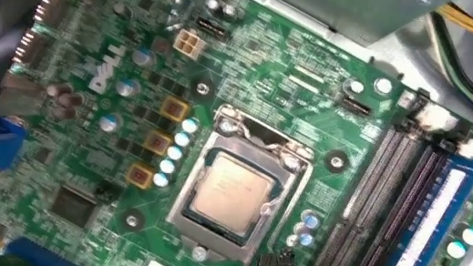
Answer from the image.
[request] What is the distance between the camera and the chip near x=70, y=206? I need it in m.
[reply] The chip near x=70, y=206 sits about 0.178 meters away.
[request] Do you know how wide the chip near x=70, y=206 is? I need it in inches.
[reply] I'd say 0.8 inches.
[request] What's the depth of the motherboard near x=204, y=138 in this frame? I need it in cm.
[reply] About 17.7 centimeters.
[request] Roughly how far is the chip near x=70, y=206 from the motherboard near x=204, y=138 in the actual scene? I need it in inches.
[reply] Estimated: 3.0 inches.
